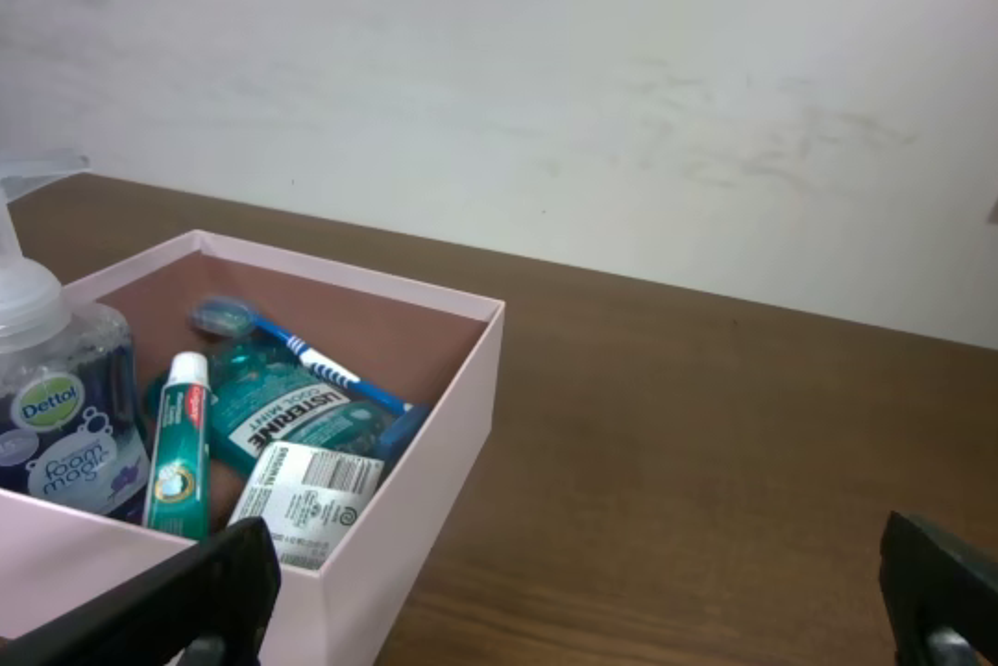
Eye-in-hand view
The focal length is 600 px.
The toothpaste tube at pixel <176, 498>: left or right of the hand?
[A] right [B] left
B

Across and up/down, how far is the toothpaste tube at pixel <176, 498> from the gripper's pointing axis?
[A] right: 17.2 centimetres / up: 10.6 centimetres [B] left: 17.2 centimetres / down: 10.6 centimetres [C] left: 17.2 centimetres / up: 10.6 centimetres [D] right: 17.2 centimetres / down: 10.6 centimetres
B

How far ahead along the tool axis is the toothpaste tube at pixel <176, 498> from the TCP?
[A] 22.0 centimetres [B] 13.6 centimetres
B

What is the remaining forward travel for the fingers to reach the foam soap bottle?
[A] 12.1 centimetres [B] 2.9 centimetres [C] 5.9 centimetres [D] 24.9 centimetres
A

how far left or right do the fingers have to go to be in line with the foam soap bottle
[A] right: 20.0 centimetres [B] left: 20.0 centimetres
B

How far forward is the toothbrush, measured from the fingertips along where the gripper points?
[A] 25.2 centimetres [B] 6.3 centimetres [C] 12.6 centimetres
A

